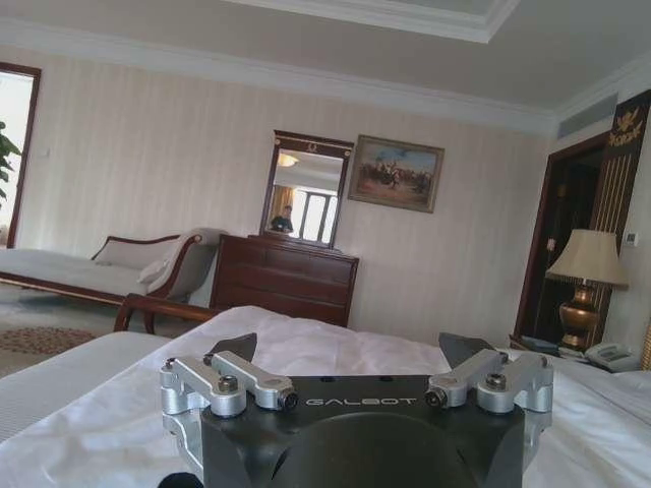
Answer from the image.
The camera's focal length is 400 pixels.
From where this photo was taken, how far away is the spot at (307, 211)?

Looking through the camera, the spot at (307, 211) is about 365 centimetres away.

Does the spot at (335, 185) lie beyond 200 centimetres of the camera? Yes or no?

yes

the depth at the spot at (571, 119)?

The range from the camera to the spot at (571, 119) is 330 centimetres.

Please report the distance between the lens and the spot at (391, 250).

The range from the camera to the spot at (391, 250) is 366 centimetres.

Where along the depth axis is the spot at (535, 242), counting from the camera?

Looking through the camera, the spot at (535, 242) is about 348 centimetres away.

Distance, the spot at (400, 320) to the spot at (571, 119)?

Between the spot at (400, 320) and the spot at (571, 119), the distance is 223 centimetres.

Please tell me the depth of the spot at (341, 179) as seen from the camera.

The spot at (341, 179) sits 363 centimetres from the camera.

